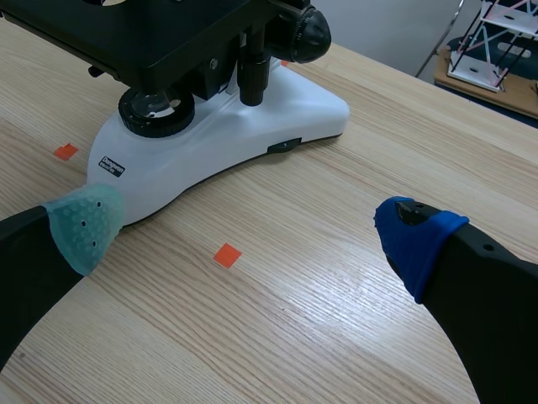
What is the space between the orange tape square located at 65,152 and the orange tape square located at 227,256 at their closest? 7.7 inches
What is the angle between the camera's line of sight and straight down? 33°
